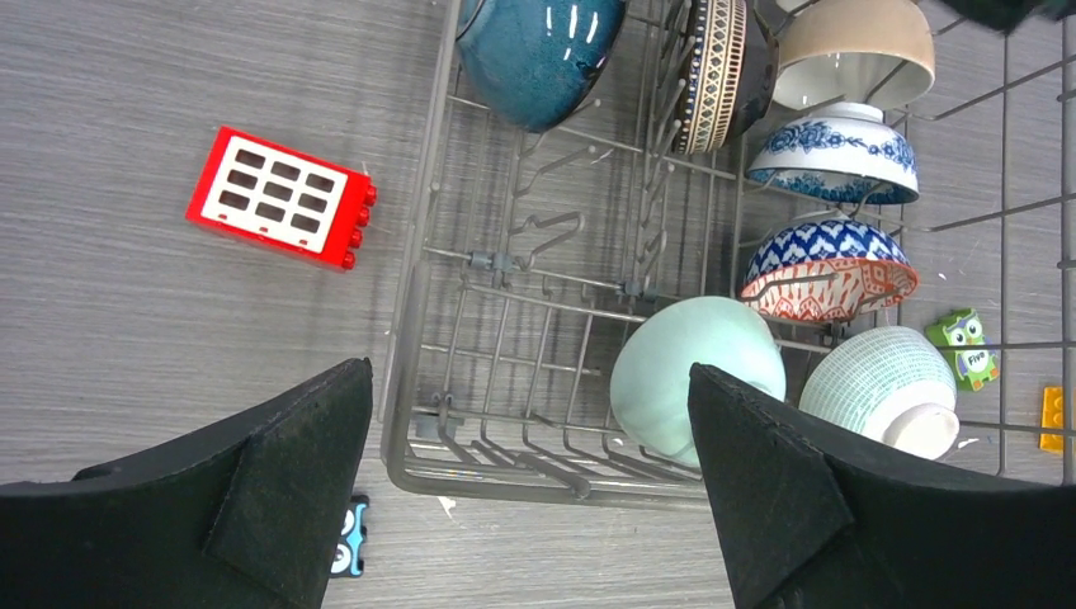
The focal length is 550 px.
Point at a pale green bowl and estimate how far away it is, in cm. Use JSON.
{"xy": [707, 330], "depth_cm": 32.9}
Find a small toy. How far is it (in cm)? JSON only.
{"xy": [278, 197], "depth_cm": 34.5}
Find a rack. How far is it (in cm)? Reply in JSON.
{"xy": [495, 387], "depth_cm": 40.4}
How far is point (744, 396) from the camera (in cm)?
11.2
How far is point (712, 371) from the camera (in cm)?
13.3
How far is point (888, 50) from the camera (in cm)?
36.0
